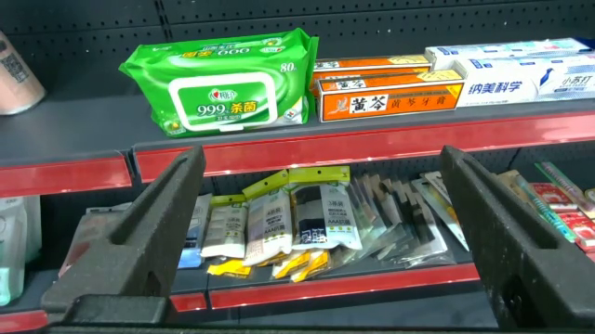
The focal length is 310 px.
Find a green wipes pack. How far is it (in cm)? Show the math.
Pixel: (221, 84)
Opposite edges: (217, 39), (227, 130)
Size in pixels = √((227 − 217)² + (130 − 39)²) = 92 px
True size ≈ 11.2 cm
Depth = focal length × true size / size in pixels = 310 × 11.2 / 92 = 37.7 cm
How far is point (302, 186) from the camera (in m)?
0.846
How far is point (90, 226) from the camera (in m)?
0.751
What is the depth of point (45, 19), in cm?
53.7
